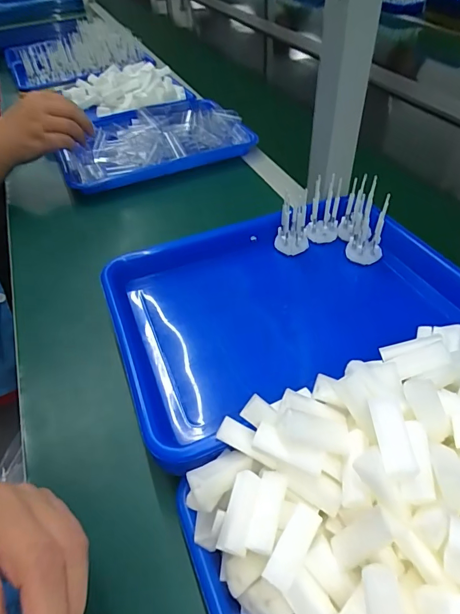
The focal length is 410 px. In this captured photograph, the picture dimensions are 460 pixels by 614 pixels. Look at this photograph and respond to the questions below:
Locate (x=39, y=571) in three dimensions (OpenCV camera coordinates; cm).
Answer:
(-8.0, 11.1, 17.1)

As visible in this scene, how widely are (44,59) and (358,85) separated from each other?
1070mm

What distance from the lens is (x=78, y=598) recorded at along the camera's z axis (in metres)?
0.19

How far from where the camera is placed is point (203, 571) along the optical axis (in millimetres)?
268

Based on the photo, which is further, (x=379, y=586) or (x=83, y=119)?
(x=83, y=119)

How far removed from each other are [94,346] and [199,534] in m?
0.25

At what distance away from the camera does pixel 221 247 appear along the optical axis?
1.563 ft

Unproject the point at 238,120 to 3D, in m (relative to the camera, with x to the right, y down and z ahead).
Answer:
(0.015, -0.351, 0.766)

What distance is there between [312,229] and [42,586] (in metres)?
0.42

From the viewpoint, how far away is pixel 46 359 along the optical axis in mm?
441

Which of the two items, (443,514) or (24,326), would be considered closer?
(443,514)

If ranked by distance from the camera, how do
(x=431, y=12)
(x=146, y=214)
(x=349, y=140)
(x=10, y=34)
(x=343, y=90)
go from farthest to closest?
(x=431, y=12)
(x=10, y=34)
(x=146, y=214)
(x=349, y=140)
(x=343, y=90)

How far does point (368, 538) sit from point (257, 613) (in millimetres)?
80

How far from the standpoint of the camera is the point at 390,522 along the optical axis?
0.738 feet

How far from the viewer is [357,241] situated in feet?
1.50

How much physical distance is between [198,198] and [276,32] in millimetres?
1286

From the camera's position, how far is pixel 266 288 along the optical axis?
48.8 centimetres

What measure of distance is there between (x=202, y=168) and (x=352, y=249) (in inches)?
14.26

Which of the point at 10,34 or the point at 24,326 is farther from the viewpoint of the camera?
the point at 10,34

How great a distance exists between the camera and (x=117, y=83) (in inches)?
36.10

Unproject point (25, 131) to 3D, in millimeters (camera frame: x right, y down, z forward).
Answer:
(-306, -263, 609)

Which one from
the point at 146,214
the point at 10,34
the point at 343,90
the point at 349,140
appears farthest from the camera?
the point at 10,34

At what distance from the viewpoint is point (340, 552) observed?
24.2 centimetres
